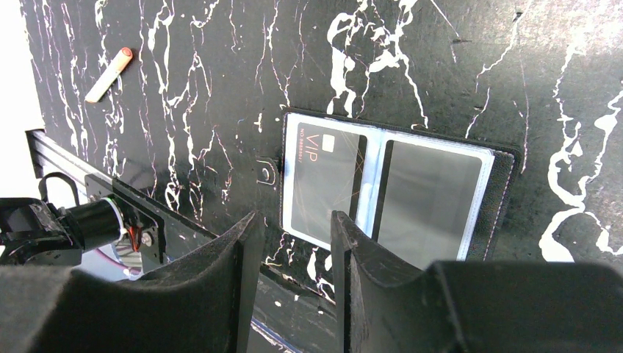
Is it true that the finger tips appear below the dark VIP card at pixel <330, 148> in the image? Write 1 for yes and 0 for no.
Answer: 1
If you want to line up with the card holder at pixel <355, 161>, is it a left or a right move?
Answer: right
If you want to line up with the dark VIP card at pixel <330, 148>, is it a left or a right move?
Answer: right
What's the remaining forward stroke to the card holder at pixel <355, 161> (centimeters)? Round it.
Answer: 6
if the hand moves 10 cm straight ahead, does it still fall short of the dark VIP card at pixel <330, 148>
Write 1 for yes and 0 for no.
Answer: 0
